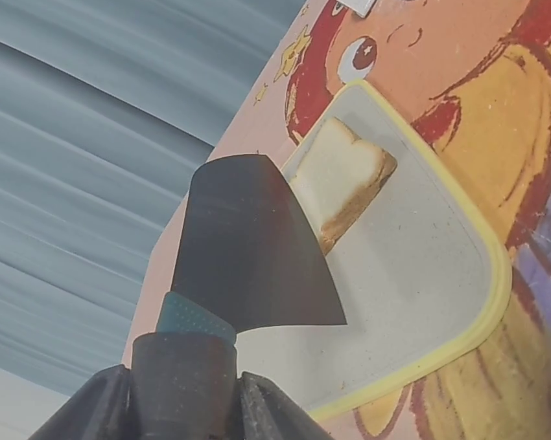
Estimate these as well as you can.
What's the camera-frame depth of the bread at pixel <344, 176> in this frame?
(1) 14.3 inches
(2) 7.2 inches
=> 2
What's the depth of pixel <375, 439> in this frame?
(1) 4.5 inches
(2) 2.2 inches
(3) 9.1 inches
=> 1
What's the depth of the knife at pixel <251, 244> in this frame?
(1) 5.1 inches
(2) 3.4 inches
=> 1
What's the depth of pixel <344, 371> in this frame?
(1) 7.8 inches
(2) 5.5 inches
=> 2
